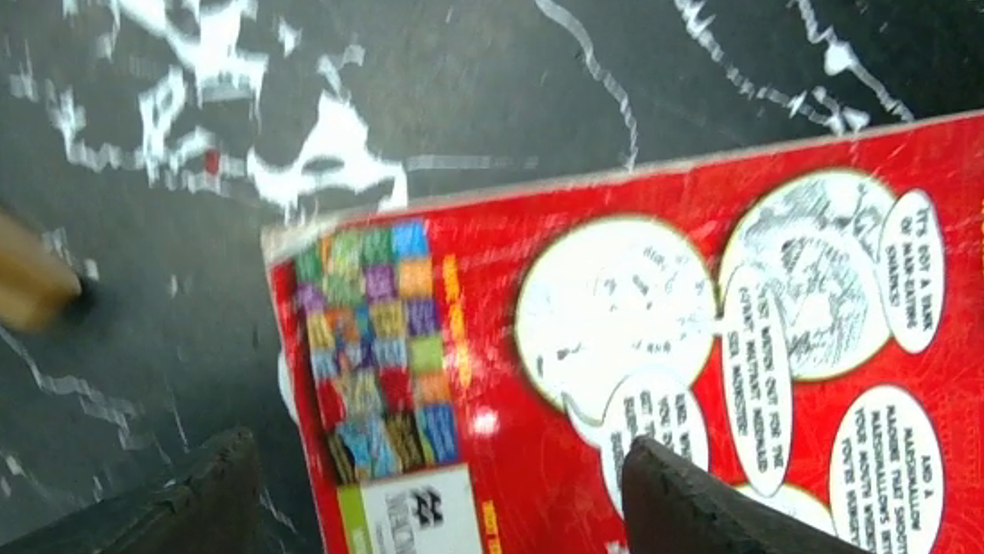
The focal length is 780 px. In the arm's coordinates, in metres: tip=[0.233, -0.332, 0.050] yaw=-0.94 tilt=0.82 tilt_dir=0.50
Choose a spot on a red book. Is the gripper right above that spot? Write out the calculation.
Red book: pixel (773, 307)
Where the gripper would land: (430, 440)
Gap right in the image ≈ 0.075 m
Gap up in the image ≈ 0.028 m
Image right, in the arm's axes = (cos(yaw), sin(yaw)) = (cos(-0.94), sin(-0.94)) = (0.590, -0.808)
Image up, in the arm's axes = (-sin(yaw), cos(yaw)) = (0.808, 0.590)
Move = gap right × image right + gap up × image up = 0.075 × (0.590, -0.808) + 0.028 × (0.808, 0.590) = (0.067, -0.044) m
Target = tip + move = (0.233, -0.332) + (0.067, -0.044) = (0.300, -0.376) m
Length of the move = √(0.067² + (-0.044)²) = 0.080 m
Lined up (within 0.02 m)? 0.080 ≥ 0.02, so no
